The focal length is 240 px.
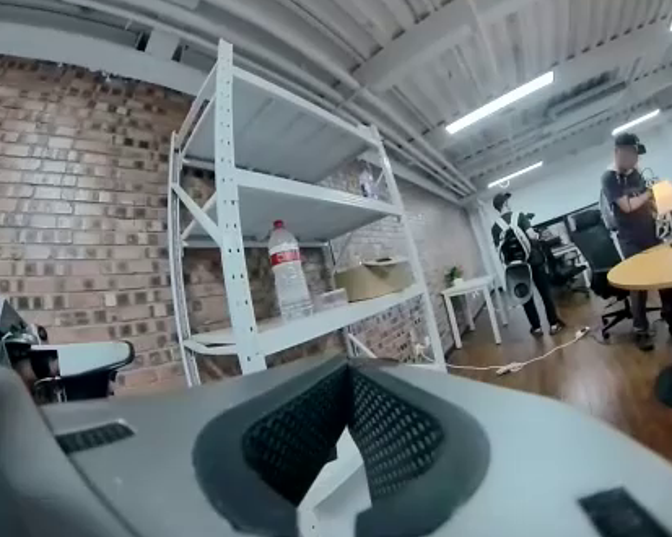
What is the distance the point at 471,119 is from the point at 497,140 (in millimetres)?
2000

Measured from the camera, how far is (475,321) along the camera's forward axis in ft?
11.70

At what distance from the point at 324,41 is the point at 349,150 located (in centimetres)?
113.0

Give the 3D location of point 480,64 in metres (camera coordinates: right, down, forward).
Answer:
(1.488, -2.058, 1.734)

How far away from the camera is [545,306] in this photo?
2195 mm

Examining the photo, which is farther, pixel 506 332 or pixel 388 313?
pixel 506 332

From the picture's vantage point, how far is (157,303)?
0.89 meters

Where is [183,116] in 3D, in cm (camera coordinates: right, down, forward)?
(-86.4, -80.9, 107.4)

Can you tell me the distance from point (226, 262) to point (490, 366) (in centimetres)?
238.2

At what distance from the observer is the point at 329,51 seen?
155.4 centimetres

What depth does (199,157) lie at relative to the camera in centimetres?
105.5

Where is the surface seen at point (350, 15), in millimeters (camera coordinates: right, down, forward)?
(83, -1844, 1232)

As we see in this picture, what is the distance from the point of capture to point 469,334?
3074 mm

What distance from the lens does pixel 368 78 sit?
67.07 inches

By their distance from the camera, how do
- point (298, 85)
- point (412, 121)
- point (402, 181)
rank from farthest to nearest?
point (402, 181) > point (412, 121) > point (298, 85)

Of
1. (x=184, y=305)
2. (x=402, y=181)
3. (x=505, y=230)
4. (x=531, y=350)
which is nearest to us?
(x=184, y=305)

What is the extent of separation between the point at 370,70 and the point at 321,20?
23.89 inches

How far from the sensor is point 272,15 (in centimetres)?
107.6

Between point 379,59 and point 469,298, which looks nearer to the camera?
point 379,59

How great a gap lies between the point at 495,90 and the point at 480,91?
21.8cm

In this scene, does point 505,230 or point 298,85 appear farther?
point 505,230

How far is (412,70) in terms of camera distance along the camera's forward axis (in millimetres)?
1538

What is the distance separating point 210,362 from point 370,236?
152.7cm
